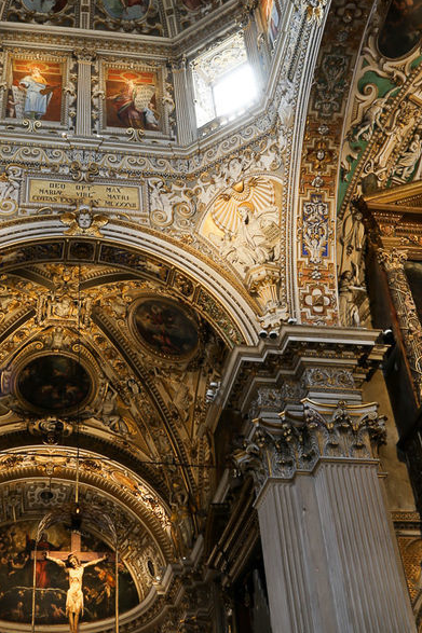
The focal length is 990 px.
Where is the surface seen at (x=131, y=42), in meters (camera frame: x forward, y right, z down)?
(20.15, -1.65, -5.70)

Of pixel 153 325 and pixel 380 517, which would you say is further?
pixel 153 325

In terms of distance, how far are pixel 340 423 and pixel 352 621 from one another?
112 inches

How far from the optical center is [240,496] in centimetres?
1705

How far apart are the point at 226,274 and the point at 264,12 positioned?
5.40 metres

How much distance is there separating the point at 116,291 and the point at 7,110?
411 cm

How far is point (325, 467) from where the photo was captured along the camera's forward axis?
1447 cm

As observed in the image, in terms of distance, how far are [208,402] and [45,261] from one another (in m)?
4.18

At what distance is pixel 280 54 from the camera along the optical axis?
57.0ft

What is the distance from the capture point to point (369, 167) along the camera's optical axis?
17003 mm

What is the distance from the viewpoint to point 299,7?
16522 mm

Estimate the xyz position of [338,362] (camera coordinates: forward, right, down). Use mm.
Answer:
(15465, 1927, 691)

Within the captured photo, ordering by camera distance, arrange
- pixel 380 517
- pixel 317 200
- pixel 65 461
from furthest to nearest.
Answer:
pixel 65 461
pixel 317 200
pixel 380 517

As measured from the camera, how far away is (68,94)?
19083 millimetres

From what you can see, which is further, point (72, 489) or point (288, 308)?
point (72, 489)

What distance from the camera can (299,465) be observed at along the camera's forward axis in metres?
14.7

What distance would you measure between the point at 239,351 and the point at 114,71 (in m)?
7.36

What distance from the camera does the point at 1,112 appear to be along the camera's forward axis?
18310 mm

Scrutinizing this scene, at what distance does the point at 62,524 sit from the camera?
2703 cm

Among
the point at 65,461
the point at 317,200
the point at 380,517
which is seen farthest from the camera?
the point at 65,461

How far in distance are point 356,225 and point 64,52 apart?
720 centimetres

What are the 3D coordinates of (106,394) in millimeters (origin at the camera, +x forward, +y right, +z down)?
(21994, -2331, 1710)

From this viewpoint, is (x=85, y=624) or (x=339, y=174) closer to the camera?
(x=339, y=174)
